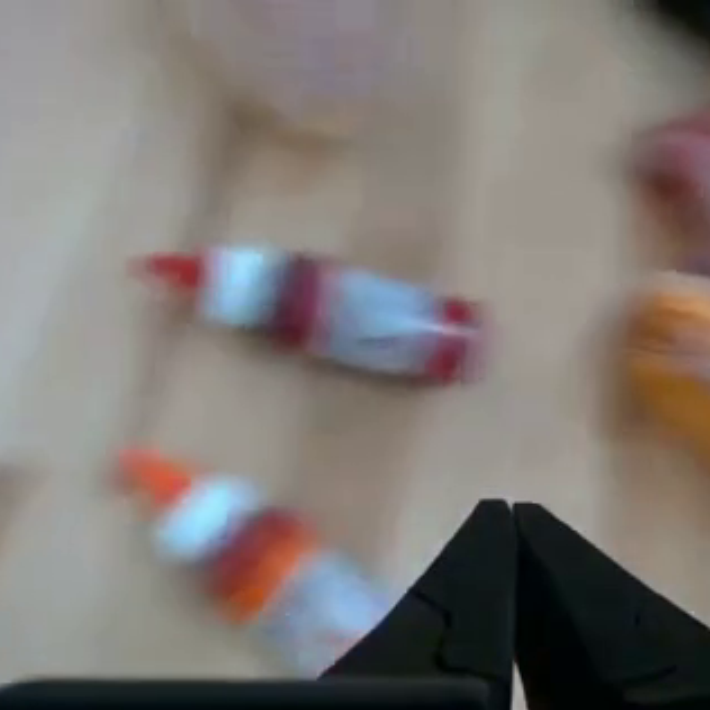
required jaw opening for the red bottle at (340, 313) (cm) ... 3.3
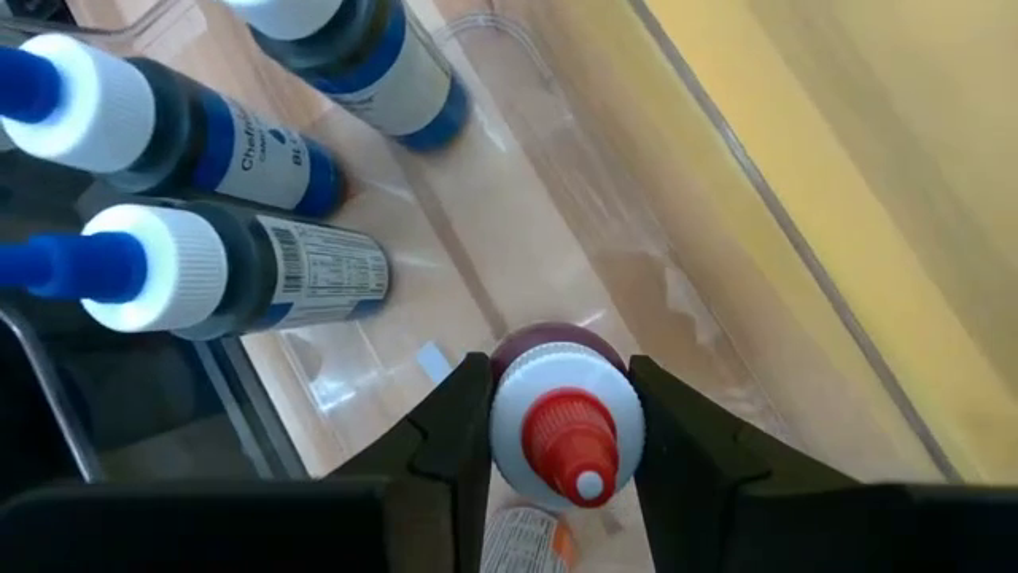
required jaw opening for the red cap (cm) ... 1.4
